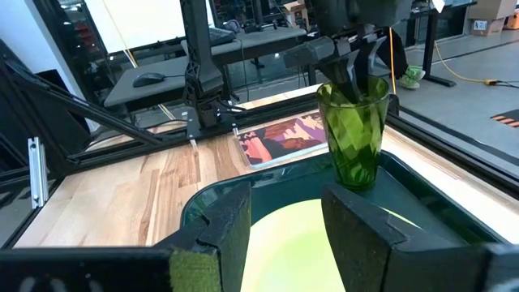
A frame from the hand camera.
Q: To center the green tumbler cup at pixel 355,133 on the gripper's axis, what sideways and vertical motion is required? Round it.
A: 11 cm to the right; 5 cm down
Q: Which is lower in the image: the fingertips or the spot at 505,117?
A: the fingertips
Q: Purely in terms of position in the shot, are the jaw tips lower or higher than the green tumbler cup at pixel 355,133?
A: lower
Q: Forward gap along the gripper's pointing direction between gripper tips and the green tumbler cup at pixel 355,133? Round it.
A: approximately 24 cm
